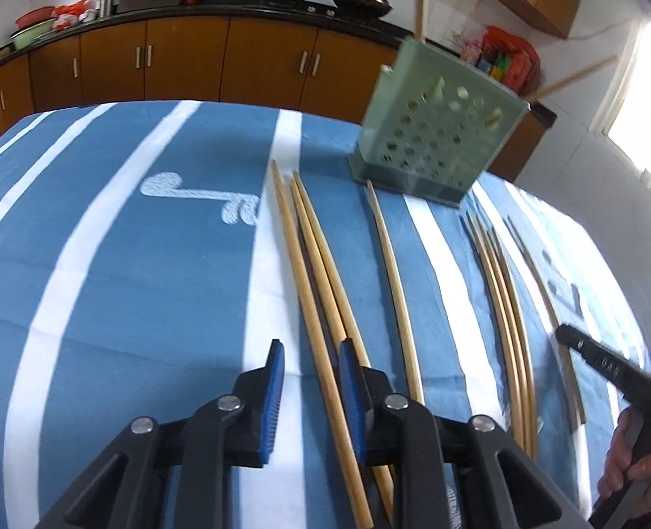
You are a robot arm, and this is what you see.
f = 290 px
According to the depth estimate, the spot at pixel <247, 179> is 9 inches from the camera.
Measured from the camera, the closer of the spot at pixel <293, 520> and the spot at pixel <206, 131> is the spot at pixel <293, 520>.
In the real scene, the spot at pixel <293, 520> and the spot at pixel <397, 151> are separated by 10 inches, point to point.
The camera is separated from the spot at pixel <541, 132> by 53 inches.
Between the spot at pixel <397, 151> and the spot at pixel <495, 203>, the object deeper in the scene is the spot at pixel <495, 203>.
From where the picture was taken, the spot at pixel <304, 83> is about 44 inches away.
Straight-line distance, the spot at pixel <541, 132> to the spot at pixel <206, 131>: 79 inches.
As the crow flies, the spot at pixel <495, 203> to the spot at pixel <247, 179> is 13 inches.
